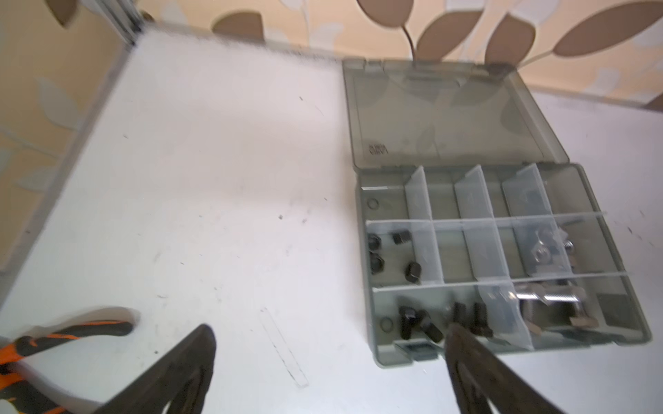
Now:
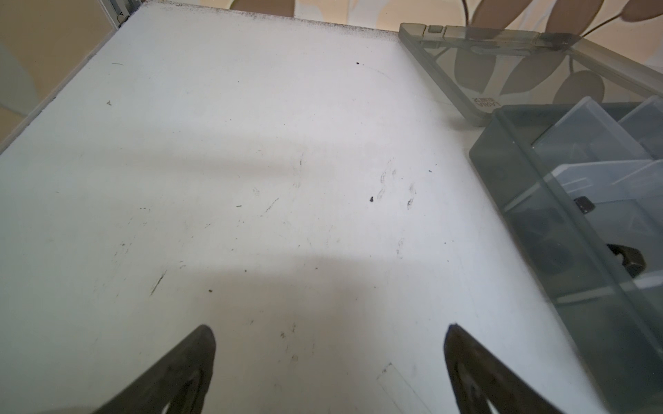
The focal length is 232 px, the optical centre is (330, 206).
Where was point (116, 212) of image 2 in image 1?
[135, 216]
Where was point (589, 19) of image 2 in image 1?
[525, 50]
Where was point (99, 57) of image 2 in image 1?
[117, 95]
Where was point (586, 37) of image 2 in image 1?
[520, 70]
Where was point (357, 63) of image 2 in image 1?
[300, 98]
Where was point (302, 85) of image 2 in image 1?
[254, 121]
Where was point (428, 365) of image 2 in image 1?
[284, 311]
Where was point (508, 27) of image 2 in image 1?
[447, 57]
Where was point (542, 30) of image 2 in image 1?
[481, 59]
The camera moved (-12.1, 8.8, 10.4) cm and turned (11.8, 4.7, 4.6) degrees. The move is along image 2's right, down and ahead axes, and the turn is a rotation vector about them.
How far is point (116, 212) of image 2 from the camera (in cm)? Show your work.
Same point in image 1: (135, 216)
Lens distortion: small
Corrected for the turn = (135, 216) rotated by (-11.8, -4.7, -4.6) degrees = (95, 286)
Parallax in y = 286 - 212 = 74 px
Pixels from centre = 286 - 206 = 80 px
Depth = (focal length * move down - pixels from centre * move ahead) / parallax = (232 * 8.8 - 80 * 10.4) / 74 = (2041.6 - 832) / 74 = 1209.6 / 74 = 16.3 cm
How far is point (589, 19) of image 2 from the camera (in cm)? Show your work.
Same point in image 1: (525, 50)
Lens distortion: small, but non-square pixels can throw off triangulation
Depth ≈ 34.8 cm
